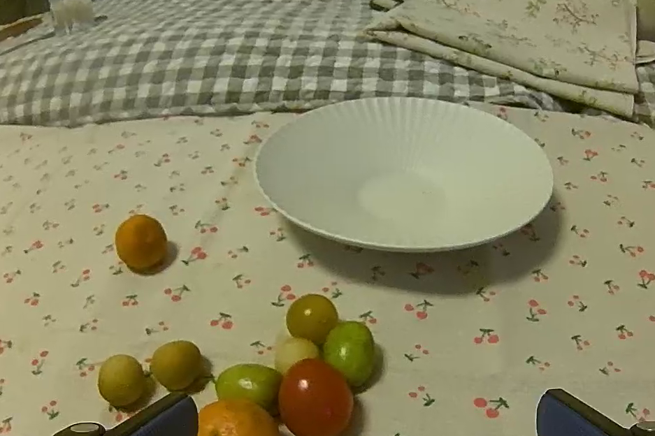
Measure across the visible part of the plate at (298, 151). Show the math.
Physical span ≈ 21.2 cm
Edges: (254, 175), (553, 175)
Span in the image = 553 - 254 = 299 px
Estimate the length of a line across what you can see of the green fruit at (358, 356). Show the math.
Physical span ≈ 3.2 cm
Edges: (331, 329), (376, 374)
Span in the image = √((376 - 331)² + (374 - 329)²) = 64 px
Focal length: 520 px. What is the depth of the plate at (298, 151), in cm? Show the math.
Distance = focal length × physical span / span in the image = 520 × 21.2 / 299 = 36.9 cm
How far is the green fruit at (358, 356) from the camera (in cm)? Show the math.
Distance = focal length × physical span / span in the image = 520 × 3.2 / 64 = 26.0 cm
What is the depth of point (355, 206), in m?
0.381
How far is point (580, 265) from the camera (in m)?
0.337
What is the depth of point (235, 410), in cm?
21.5
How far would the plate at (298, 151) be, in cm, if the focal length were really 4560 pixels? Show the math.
Distance = focal length × physical span / span in the image = 4560 × 21.2 / 299 = 323.3 cm
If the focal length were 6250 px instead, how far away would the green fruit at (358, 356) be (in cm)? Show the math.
Distance = focal length × physical span / span in the image = 6250 × 3.2 / 64 = 312.5 cm
